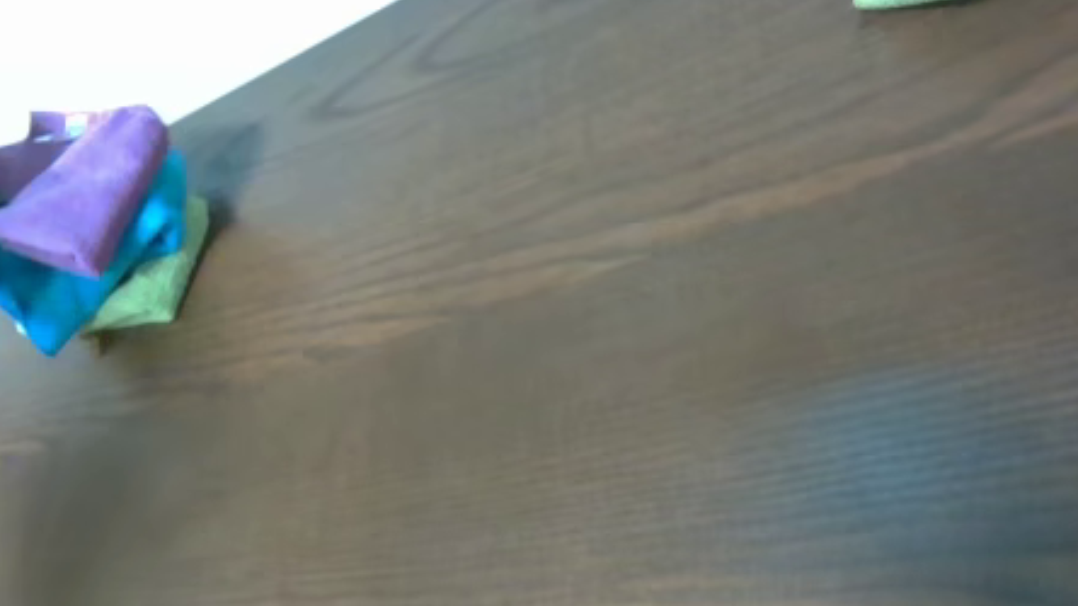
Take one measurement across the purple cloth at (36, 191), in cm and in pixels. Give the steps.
Actual size ≈ 10.1 cm
Endpoints: (8, 249), (75, 115)
Apparent size = √((75 - 8)² + (249 - 115)²) = 150 px
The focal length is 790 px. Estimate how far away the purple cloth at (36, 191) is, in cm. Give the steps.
Distance = focal length · actual size / apparent size = 790 · 10.1 / 150 = 53.2 cm
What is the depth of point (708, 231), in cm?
34.9
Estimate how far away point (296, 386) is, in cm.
44.5
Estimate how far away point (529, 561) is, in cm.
31.6
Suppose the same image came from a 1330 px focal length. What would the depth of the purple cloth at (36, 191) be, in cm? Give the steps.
Distance = focal length · actual size / apparent size = 1330 · 10.1 / 150 = 89.6 cm
